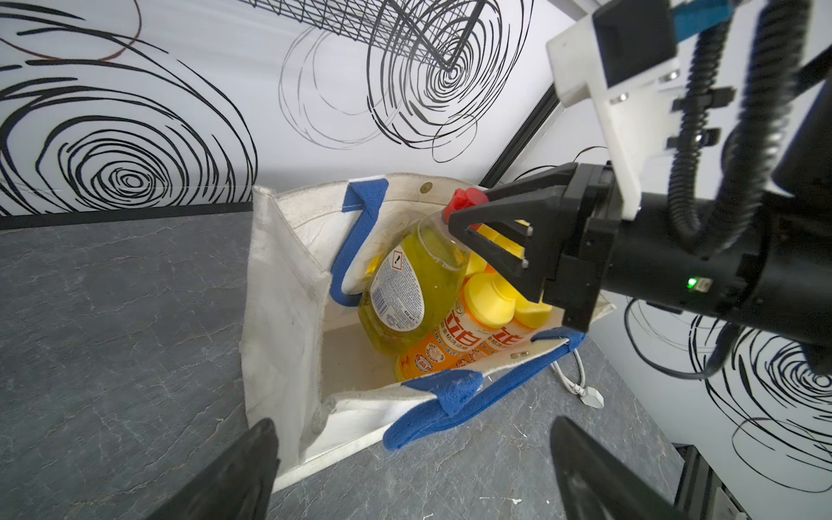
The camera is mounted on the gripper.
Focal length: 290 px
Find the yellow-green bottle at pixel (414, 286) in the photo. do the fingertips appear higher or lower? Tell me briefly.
The fingertips are lower in the photo.
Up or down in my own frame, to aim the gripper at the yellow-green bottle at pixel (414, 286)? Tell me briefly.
Go down.
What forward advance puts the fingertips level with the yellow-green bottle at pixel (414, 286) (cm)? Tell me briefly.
Still 18 cm.
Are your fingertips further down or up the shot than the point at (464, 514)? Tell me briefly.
In the shot, the fingertips appear further up.
